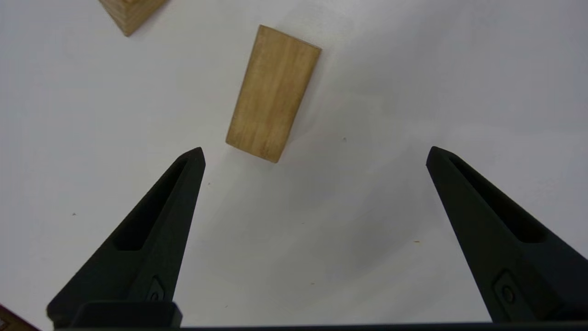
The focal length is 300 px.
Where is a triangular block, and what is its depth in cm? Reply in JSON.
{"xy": [131, 14], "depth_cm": 15.2}
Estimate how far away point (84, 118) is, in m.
0.192
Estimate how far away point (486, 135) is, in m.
0.162
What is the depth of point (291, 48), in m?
0.132
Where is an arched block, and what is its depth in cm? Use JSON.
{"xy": [272, 93], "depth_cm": 14.0}
